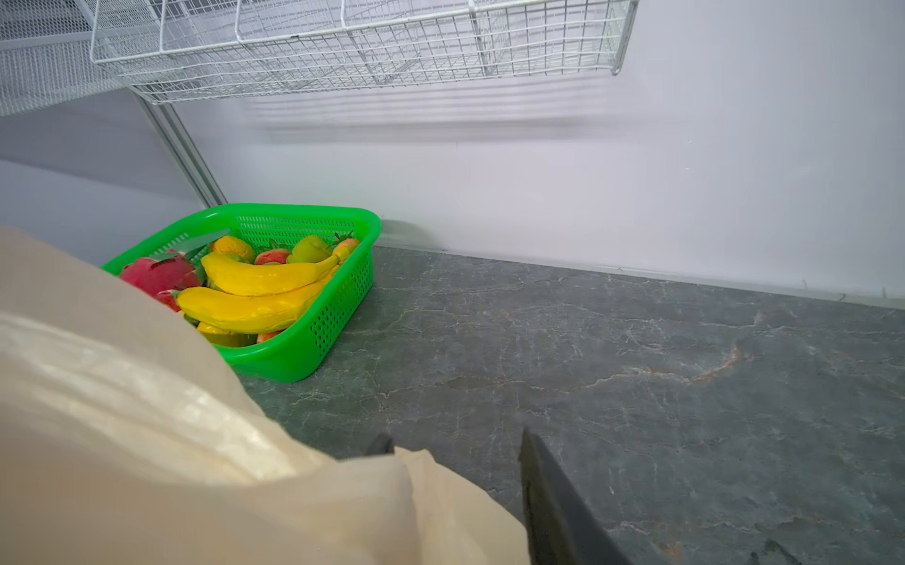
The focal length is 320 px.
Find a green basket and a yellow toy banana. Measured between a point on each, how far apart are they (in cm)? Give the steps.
Green basket: pixel (287, 358), depth ~ 33.5 cm
Yellow toy banana: pixel (243, 279), depth ~ 36.2 cm
Offset across the image ~ 10.1 cm
Depth offset = 36.2 - 33.5 = 2.7 cm
Straight-line distance = sqrt(offset across the image**2 + depth offset**2) = sqrt(10.1**2 + 2.7**2) = 10.5 cm
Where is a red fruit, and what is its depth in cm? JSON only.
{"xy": [152, 275], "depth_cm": 42.3}
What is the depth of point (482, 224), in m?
0.52
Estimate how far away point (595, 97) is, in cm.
37.7
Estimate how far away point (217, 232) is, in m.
0.54
